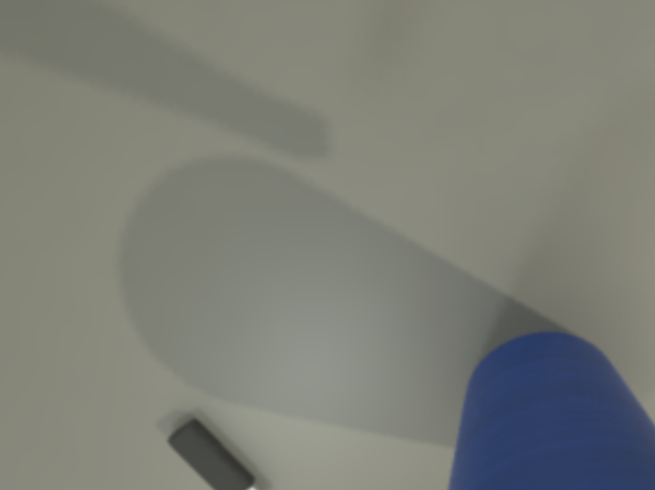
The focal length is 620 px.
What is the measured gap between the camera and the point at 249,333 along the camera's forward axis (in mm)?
201

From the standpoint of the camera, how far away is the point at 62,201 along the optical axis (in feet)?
0.651

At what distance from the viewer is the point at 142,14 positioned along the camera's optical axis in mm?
173

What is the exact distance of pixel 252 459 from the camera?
0.722 ft

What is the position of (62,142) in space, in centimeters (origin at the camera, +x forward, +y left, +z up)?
(19.1, 8.8, 3.3)

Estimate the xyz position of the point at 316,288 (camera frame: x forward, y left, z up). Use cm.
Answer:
(19.1, 0.4, -1.3)

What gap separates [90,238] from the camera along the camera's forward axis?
0.659 ft

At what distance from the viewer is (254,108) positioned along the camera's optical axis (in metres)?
0.176

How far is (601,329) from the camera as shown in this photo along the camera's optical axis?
17.8cm

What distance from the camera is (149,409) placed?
22.1 centimetres

